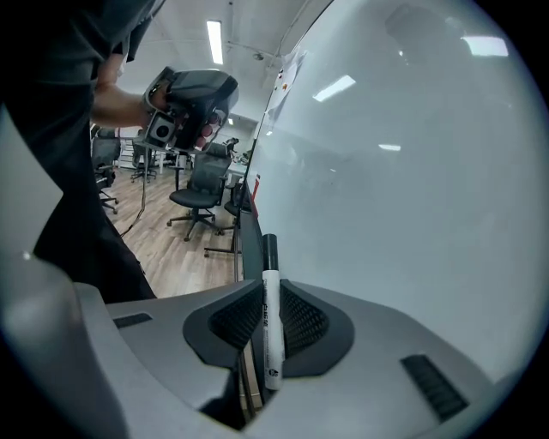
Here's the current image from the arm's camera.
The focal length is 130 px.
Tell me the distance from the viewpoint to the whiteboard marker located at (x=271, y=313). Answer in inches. 3.8
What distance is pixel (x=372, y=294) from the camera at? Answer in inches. 3.1
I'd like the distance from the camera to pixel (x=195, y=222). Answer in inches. 59.0
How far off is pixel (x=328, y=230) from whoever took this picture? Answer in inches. 5.5
